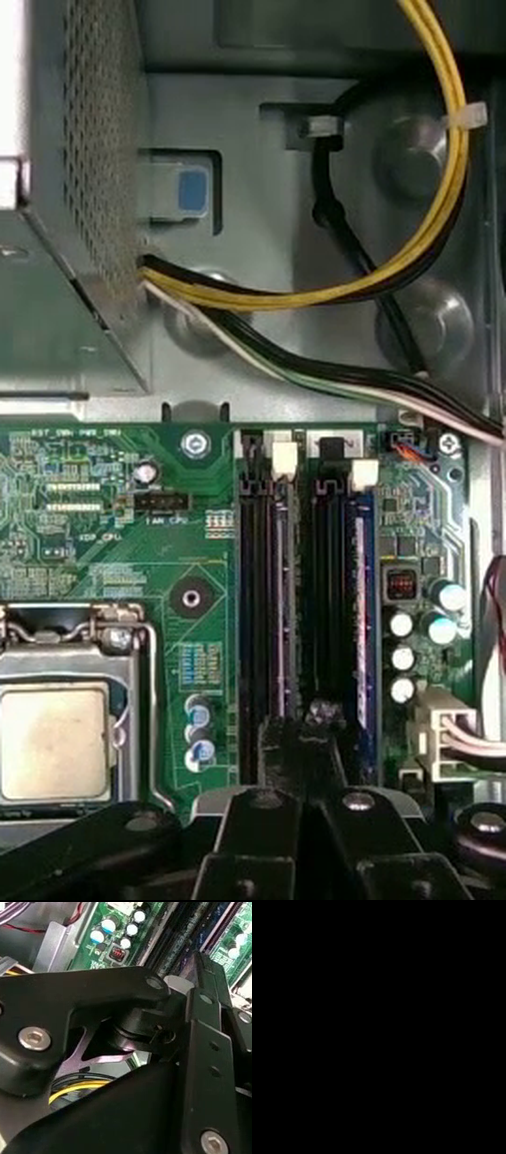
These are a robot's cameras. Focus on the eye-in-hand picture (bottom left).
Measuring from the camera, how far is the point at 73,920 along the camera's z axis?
0.693 ft

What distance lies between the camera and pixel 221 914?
0.571 feet

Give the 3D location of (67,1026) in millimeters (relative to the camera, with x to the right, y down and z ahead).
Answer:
(-13, 0, 85)

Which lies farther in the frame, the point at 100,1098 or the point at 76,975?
the point at 76,975

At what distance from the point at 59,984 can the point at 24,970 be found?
12.5 centimetres

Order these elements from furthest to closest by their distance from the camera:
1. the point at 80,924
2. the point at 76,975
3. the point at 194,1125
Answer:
1. the point at 80,924
2. the point at 76,975
3. the point at 194,1125

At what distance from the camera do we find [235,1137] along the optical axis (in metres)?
0.07

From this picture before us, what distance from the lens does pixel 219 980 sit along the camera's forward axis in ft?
0.48

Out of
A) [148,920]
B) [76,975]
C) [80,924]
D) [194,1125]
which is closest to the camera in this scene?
[194,1125]

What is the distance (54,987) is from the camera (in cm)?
9.5

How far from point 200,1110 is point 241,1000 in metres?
0.15

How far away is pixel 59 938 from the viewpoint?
0.710 ft

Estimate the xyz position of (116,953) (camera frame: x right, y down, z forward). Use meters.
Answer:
(-0.005, -0.043, 0.202)

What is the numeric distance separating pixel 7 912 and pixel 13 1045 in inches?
3.97

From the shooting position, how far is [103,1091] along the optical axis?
0.255ft

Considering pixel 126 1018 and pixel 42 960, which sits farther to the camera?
pixel 42 960

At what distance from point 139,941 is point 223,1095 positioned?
0.13m

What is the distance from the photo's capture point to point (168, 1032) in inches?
4.58

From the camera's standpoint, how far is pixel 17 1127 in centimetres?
7.3

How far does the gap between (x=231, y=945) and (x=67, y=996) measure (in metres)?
0.13

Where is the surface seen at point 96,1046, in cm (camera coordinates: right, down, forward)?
(-0.9, 0.6, 11.4)

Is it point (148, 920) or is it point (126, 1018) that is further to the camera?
point (148, 920)

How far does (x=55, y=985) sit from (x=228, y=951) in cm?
12.8
